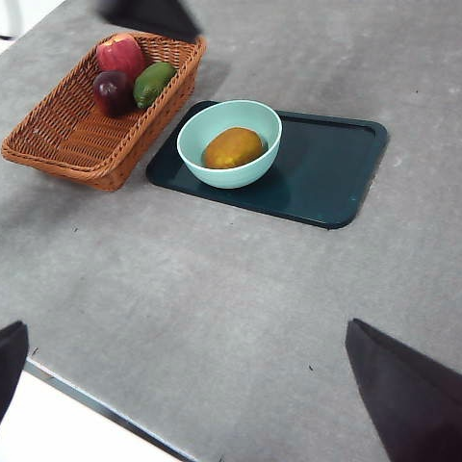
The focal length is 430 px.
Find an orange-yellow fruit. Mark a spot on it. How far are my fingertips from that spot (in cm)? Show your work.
Where the fingertips would meet: pixel (190, 334), depth: about 12.3 cm
Orange-yellow fruit: pixel (233, 147), depth: about 49.4 cm
Ahead = object depth - fingertip depth = 49.4 - 12.3 = 37.1 cm
Right of the fingertips: about 5.2 cm
Down from the fingertips: about -12.3 cm
Distance = sqrt(ahead^2 + right^2 + down^2) = sqrt(37.1^2 + 5.2^2 + (-12.3)^2) = 39.4 cm
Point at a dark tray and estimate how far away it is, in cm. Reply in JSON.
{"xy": [323, 173], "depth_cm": 49.5}
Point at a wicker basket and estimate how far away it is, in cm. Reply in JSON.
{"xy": [79, 140], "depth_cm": 63.6}
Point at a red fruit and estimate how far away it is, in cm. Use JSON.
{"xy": [120, 53], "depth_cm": 63.8}
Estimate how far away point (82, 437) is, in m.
0.385
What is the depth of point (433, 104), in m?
0.524
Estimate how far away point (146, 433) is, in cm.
37.5
